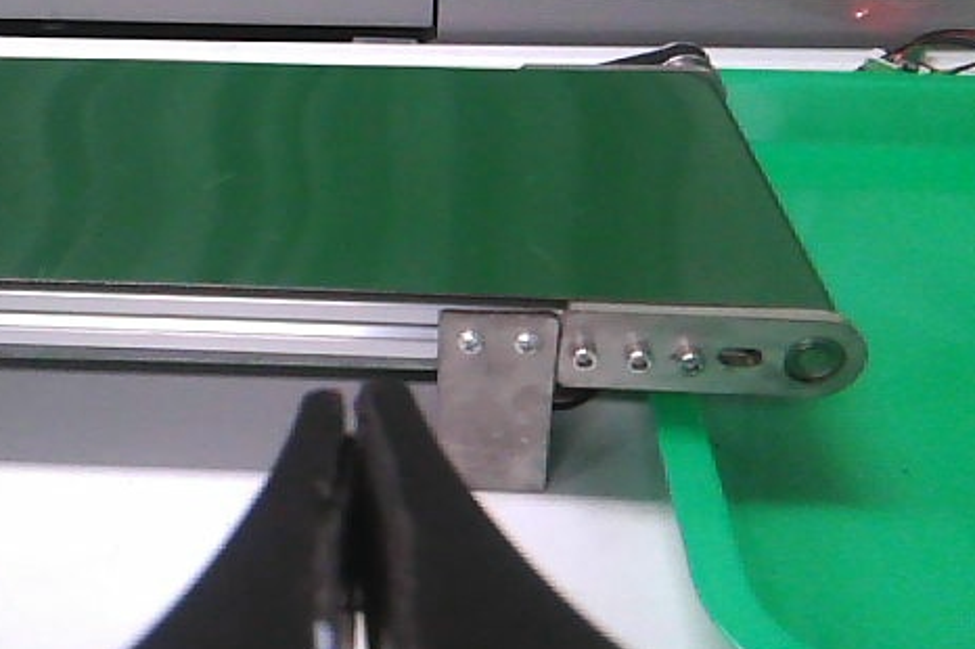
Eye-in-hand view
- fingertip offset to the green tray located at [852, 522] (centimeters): right 14, down 13 and forward 15
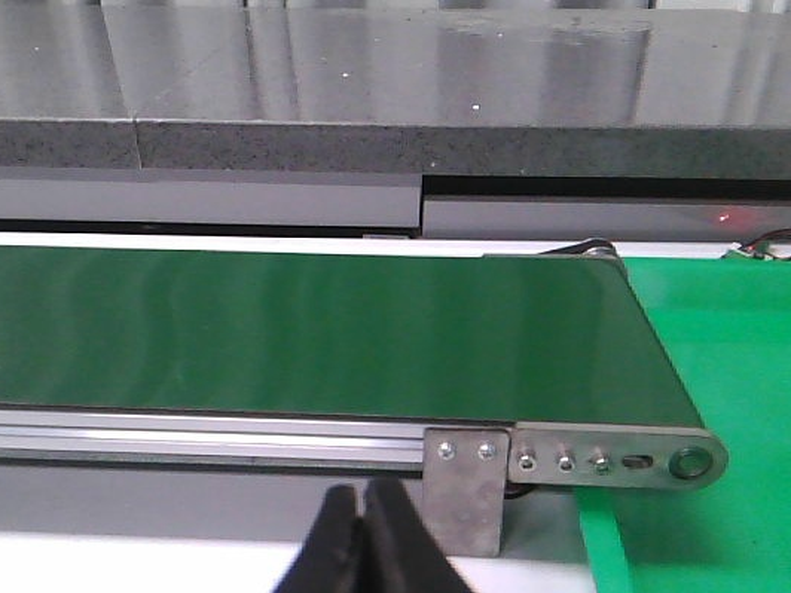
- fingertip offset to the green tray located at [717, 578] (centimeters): right 14, down 13 and forward 15
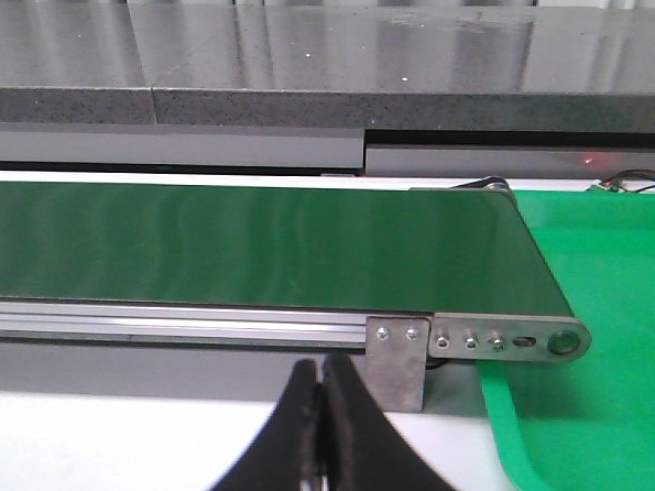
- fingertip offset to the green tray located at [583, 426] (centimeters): right 14, down 13 and forward 16
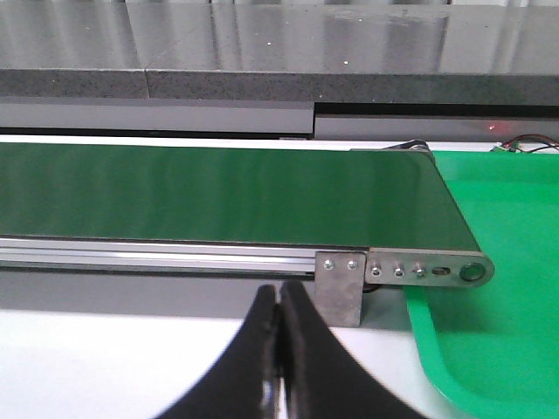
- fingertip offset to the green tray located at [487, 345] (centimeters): right 14, down 13 and forward 15
